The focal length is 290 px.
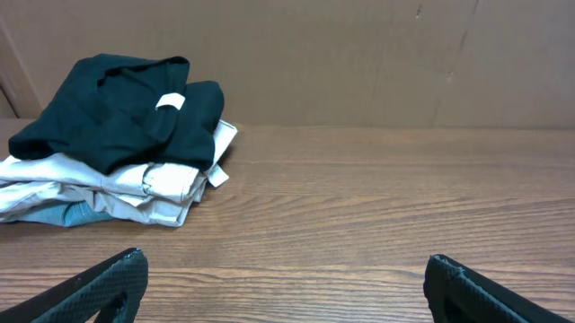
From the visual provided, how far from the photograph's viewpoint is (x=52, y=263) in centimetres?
29.3

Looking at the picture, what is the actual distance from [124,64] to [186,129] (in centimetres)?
14.7

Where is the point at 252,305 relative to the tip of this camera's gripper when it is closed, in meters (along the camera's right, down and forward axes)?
(-0.032, 0.095, 0.167)

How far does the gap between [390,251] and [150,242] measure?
0.266 meters

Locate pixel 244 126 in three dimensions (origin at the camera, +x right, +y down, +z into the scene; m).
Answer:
(-0.090, -0.074, 0.601)

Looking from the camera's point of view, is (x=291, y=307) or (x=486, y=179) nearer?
(x=291, y=307)

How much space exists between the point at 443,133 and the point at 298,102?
1.018 feet

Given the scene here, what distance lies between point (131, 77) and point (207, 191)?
0.611 ft

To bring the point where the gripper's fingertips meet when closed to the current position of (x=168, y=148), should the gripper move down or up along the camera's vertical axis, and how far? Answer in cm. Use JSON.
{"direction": "up", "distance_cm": 5.0}

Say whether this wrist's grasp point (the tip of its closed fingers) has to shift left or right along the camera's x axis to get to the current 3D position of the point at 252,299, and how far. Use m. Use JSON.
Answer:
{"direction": "left", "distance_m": 0.033}

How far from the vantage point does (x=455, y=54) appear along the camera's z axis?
0.549 metres

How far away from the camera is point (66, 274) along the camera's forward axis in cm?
28.1

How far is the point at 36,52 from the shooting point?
518 mm

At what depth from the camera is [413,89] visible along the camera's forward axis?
23.01 inches

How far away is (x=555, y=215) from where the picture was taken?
1.271 ft

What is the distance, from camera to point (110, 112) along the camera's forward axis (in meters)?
0.308

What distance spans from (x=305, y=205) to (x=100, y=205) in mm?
242

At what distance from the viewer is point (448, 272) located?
8.2 centimetres

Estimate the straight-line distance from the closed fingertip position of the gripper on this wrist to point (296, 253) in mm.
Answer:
230

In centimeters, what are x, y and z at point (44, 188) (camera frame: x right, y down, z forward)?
(-25.0, 2.7, 29.5)

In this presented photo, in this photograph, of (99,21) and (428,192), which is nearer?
(428,192)

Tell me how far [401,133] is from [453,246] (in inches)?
12.34

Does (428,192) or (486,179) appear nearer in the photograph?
(428,192)

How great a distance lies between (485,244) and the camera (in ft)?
1.107

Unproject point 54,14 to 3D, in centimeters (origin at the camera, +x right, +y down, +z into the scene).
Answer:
(-39.3, -24.9, 48.4)

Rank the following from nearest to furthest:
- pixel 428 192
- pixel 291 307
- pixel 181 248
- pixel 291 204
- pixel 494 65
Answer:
1. pixel 291 307
2. pixel 181 248
3. pixel 291 204
4. pixel 428 192
5. pixel 494 65

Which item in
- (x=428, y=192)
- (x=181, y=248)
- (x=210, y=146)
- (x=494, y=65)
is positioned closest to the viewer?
(x=181, y=248)
